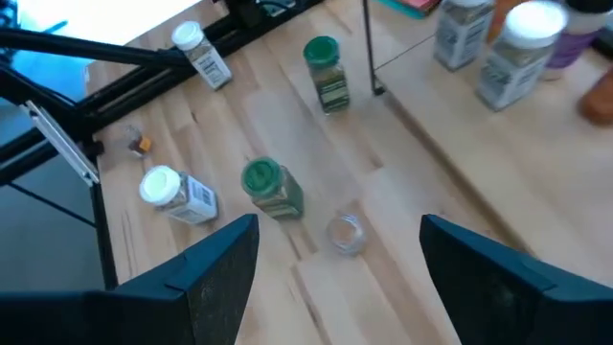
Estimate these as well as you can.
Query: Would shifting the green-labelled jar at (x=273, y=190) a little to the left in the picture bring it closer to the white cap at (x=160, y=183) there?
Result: yes
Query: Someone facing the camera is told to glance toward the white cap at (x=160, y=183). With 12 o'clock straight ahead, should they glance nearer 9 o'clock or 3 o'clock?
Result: 3 o'clock
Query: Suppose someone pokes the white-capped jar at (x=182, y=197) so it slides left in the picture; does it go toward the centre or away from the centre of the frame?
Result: away from the centre
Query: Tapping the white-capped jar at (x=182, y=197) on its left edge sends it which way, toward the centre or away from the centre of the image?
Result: toward the centre
